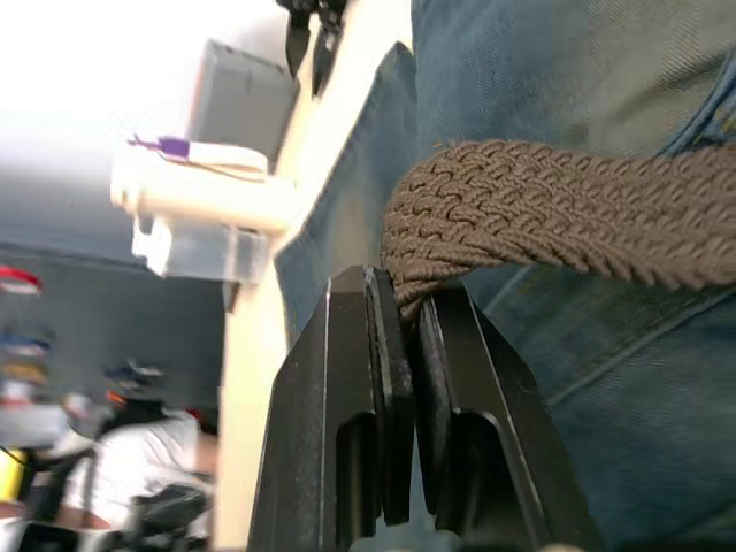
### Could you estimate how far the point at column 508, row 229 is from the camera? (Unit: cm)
7.4 centimeters

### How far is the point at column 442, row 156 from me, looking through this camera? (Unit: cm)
8.2 centimeters

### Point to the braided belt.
column 576, row 220

